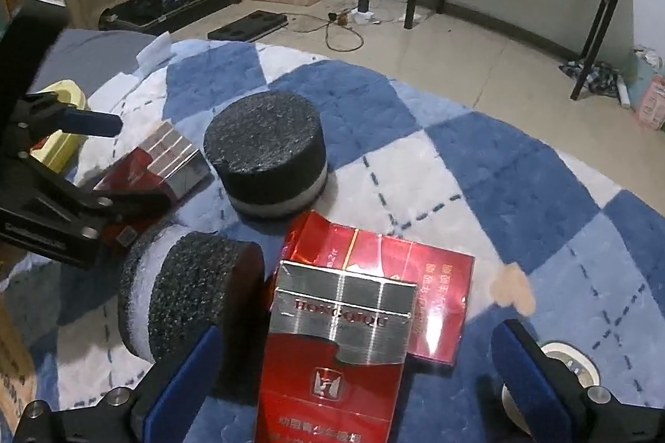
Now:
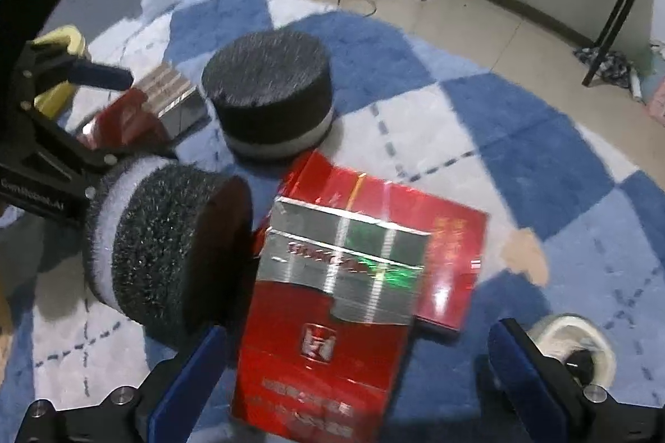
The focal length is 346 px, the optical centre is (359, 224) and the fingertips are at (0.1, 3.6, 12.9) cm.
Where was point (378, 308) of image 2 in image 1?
[376, 351]
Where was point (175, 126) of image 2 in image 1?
[181, 186]
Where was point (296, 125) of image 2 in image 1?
[294, 185]
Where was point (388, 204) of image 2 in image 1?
[380, 257]
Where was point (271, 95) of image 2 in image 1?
[269, 161]
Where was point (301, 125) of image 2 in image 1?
[299, 185]
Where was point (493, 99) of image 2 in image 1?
[477, 139]
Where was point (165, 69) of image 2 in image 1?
[167, 129]
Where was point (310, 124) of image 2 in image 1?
[306, 184]
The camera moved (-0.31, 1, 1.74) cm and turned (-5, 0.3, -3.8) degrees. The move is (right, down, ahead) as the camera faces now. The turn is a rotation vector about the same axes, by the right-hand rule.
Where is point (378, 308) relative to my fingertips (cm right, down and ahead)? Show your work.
Same point in image 1: (376, 351)
Lens distortion: too large to triangulate
Depth by eye ≈ 11.0 cm
Right of the camera = (x - centre x) * depth / focal length = (378 - 359) * 11.0 / 346 = 0.6 cm
Down from the camera = (y - centre y) * depth / focal length = (308 - 224) * 11.0 / 346 = 2.7 cm
Offset = (right, down, depth) - fingertips = (0.6, 2.7, 11.0) - (0.1, 3.6, 12.9) = (0.5, -0.9, -1.9) cm
Between the fingers? maybe
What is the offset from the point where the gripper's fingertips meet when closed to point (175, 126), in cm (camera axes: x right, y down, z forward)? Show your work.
Same point in image 1: (181, 186)
Lens distortion: too large to triangulate
Depth by eye ≈ 18.8 cm
Right of the camera ≈ -11.5 cm
Down from the camera ≈ -6.2 cm
Offset = (right, down, depth) - fingertips = (-11.5, -6.2, 18.8) - (0.1, 3.6, 12.9) = (-11.6, -9.8, 5.9) cm
Between the fingers? no
